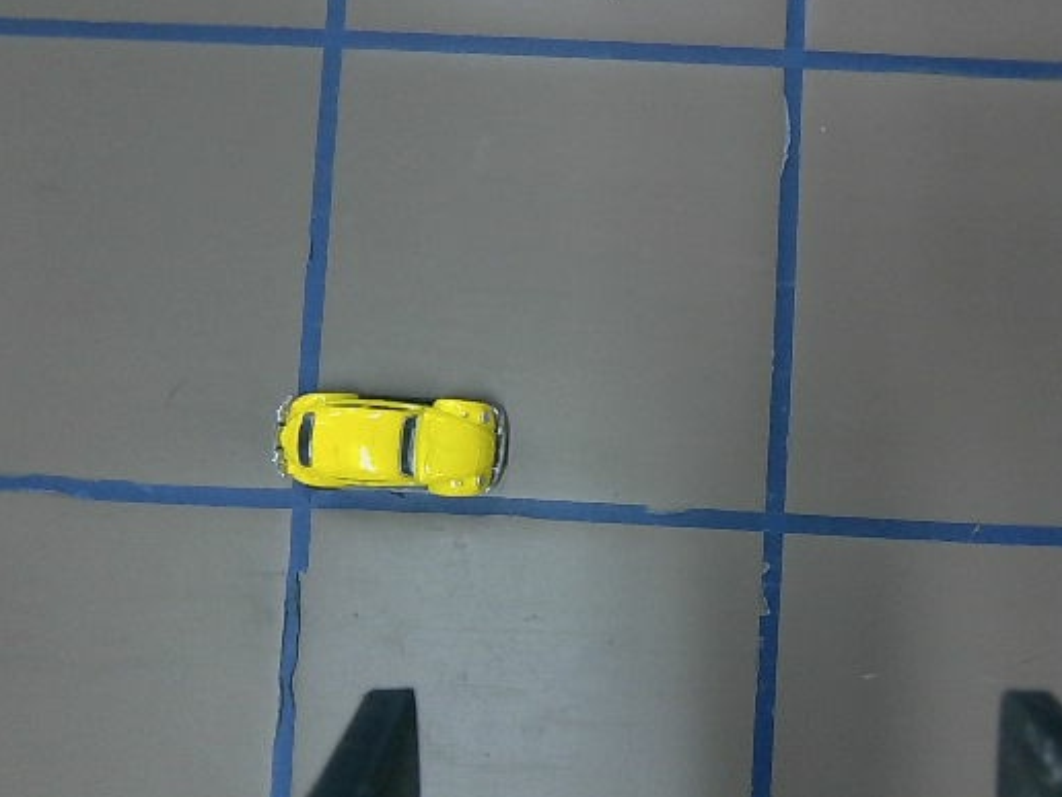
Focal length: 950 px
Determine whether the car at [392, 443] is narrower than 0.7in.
no
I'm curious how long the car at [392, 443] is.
110mm
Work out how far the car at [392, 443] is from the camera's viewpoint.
453mm
